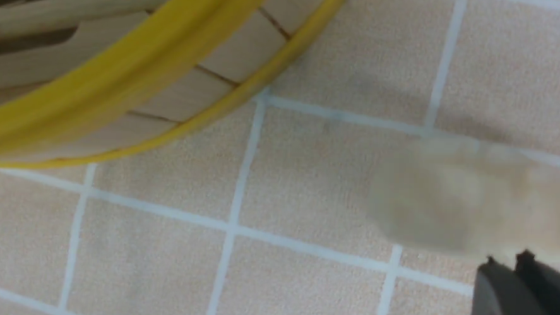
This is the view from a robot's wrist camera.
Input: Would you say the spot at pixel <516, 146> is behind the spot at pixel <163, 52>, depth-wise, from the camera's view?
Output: yes
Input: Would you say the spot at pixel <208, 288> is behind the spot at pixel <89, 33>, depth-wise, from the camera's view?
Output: yes
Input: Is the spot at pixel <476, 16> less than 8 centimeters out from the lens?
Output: no
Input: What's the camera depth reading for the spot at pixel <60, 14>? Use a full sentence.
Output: Looking through the camera, the spot at pixel <60, 14> is about 15 centimeters away.
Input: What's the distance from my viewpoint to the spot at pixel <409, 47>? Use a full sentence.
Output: Measured from the camera, the spot at pixel <409, 47> is 16 centimeters away.
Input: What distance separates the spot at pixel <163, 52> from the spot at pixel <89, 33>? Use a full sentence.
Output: The distance of the spot at pixel <163, 52> from the spot at pixel <89, 33> is about 5 centimeters.
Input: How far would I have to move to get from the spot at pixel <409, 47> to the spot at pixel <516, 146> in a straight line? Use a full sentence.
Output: distance from the spot at pixel <409, 47> to the spot at pixel <516, 146> is roughly 4 centimeters
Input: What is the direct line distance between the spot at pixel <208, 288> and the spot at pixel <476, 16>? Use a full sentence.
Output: distance from the spot at pixel <208, 288> to the spot at pixel <476, 16> is roughly 11 centimeters
